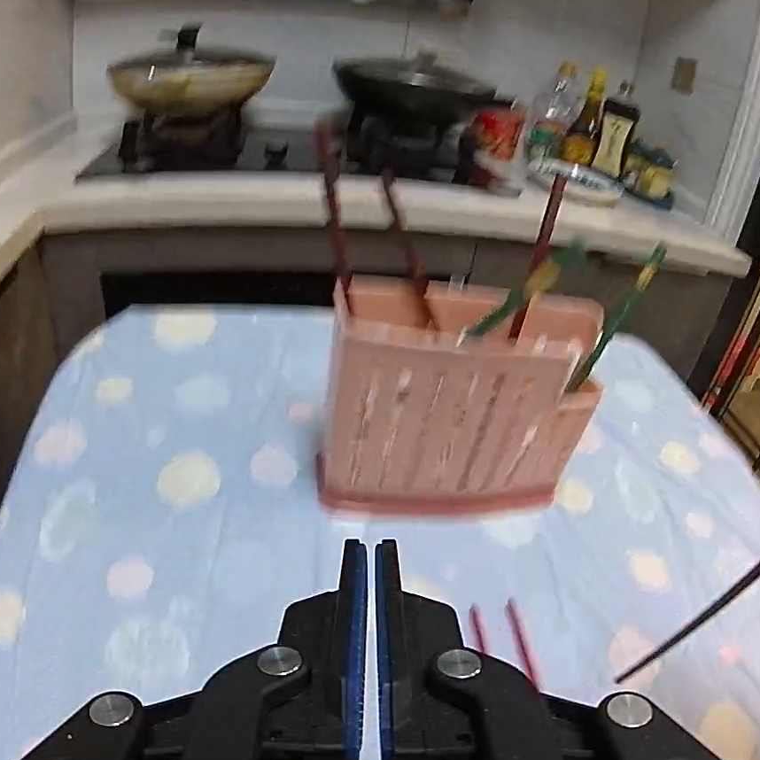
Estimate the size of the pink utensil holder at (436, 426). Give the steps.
Physical size ≈ 15.9 cm
Edges: (451, 515), (473, 287)
Apparent size = √((473 − 451)² + (515 − 287)²) = 229 px
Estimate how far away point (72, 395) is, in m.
0.424
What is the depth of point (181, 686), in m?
0.257
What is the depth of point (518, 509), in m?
0.398
